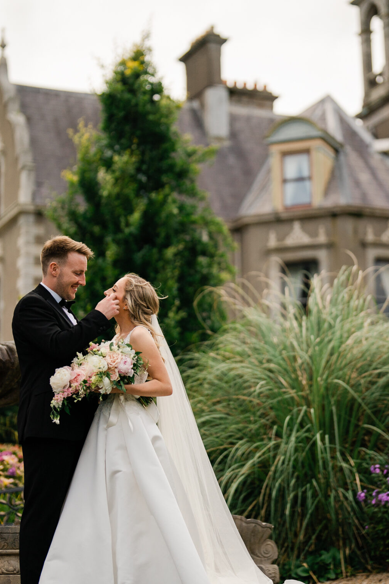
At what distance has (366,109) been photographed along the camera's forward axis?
29704 mm

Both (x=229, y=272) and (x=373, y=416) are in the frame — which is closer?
(x=373, y=416)

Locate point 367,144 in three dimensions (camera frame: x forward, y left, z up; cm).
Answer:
(2458, -457, 389)

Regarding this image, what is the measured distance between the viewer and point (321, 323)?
395 inches

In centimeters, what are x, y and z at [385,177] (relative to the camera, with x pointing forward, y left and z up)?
(2372, -487, 292)

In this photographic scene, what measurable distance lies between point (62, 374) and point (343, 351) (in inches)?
188

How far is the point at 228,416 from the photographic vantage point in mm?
9642

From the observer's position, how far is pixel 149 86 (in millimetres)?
18173

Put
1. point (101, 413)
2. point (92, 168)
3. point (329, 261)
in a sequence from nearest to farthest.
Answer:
point (101, 413), point (92, 168), point (329, 261)

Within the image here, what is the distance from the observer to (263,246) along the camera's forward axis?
2288 centimetres

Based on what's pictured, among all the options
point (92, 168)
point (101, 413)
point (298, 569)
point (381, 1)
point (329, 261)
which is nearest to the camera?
point (101, 413)

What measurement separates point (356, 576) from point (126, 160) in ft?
35.7

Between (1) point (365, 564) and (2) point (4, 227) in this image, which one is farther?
(2) point (4, 227)

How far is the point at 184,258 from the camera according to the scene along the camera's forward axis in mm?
17734

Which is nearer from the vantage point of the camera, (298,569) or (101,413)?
(101,413)

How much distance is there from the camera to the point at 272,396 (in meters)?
9.47

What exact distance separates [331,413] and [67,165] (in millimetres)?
15660

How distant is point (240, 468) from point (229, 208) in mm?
15936

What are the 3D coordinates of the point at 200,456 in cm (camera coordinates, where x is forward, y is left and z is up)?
(577, -4, -100)

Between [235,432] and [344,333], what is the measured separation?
59.6 inches

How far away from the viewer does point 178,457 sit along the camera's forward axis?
18.7 ft

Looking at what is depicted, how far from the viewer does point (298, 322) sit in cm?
1095

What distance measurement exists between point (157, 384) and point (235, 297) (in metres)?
15.1
